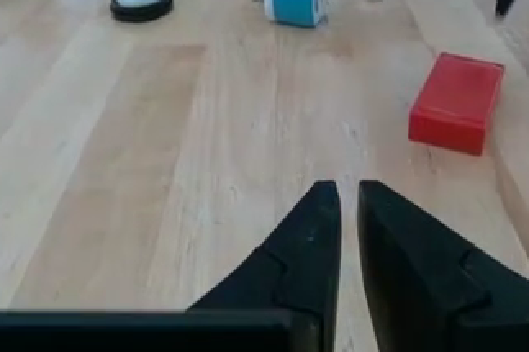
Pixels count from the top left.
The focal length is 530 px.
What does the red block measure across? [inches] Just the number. 1.3
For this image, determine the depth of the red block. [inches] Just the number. 9.5
